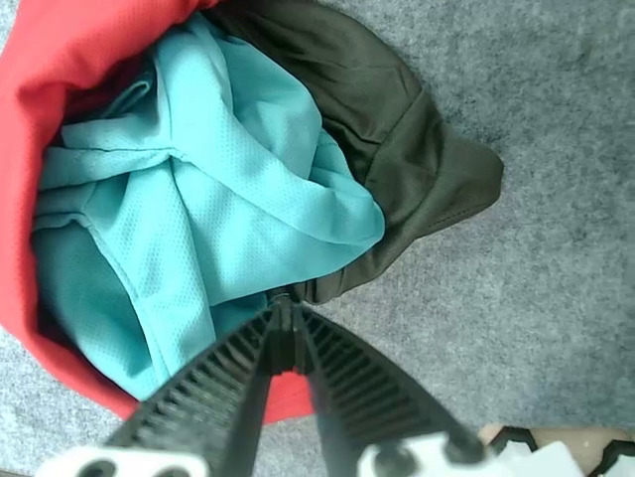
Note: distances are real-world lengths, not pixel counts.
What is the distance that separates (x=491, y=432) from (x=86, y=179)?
0.777ft

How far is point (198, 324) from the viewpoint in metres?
0.163

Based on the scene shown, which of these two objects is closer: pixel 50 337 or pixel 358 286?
pixel 50 337

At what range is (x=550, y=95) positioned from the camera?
217mm

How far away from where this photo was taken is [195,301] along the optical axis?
0.161 metres

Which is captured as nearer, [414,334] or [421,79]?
[421,79]

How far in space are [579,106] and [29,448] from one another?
0.405m

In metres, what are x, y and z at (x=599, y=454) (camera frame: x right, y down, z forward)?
(0.155, 0.117, 0.244)

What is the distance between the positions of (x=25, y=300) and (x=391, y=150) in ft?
0.521

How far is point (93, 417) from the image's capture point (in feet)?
0.992

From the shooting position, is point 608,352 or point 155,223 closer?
point 155,223

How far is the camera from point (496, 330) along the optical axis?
0.785ft

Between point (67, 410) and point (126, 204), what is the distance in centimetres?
21.4

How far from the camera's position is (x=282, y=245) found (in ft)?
0.558

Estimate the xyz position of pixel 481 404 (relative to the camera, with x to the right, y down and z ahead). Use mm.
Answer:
(90, 90, 245)

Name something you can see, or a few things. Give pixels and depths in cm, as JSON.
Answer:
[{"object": "grey worktop", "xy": [556, 249], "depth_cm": 22.8}, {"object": "red shirt", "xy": [60, 60], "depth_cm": 14.5}, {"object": "dark olive shirt", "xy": [397, 130], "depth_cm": 21.4}]

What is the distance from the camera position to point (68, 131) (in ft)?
0.527

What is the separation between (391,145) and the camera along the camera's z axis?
0.213 meters
